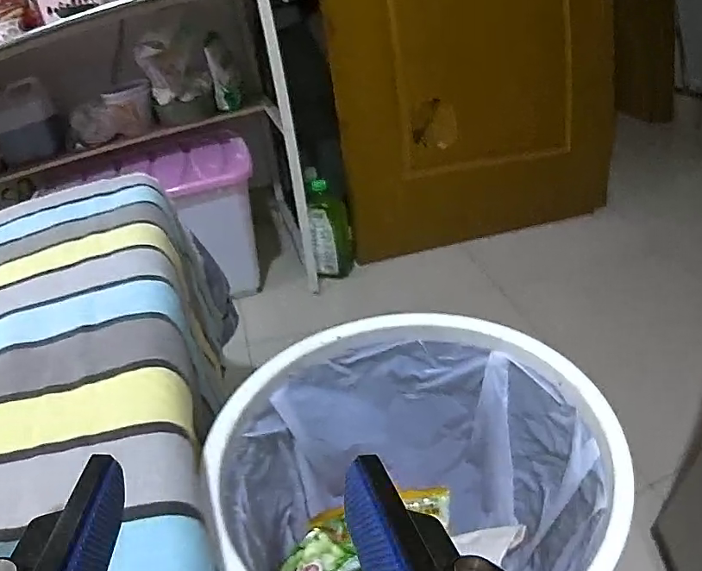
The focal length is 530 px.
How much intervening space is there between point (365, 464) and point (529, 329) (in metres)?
1.065

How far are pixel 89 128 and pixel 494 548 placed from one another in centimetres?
123.0

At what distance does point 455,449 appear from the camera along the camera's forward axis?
40.0cm

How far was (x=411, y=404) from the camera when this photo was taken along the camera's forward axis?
390mm

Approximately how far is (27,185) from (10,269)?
97.8cm

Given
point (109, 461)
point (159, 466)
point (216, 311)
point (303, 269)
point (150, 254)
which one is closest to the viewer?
point (109, 461)

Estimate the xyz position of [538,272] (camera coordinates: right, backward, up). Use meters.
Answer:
(0.473, -1.273, 0.038)

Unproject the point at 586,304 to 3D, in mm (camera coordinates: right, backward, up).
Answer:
(557, -1160, -33)

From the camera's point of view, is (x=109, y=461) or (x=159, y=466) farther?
(x=159, y=466)

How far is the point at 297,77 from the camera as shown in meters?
1.235

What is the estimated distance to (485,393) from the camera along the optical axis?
1.193 feet

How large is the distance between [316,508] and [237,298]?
923 mm

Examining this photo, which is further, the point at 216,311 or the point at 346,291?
the point at 346,291

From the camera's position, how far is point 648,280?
123.1cm

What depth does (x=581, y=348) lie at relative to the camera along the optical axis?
1044mm

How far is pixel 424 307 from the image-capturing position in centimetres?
118.4

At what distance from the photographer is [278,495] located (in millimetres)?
334

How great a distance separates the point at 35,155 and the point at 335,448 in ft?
3.820

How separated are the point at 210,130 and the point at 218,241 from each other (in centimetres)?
35.7

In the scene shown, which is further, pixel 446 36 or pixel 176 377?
pixel 446 36

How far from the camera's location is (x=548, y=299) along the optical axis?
1.182 metres

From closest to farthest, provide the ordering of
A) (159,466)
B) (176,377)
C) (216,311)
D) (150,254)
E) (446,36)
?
1. (159,466)
2. (176,377)
3. (150,254)
4. (216,311)
5. (446,36)

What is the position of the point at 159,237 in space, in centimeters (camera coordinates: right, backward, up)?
(-16.3, -43.5, 4.3)
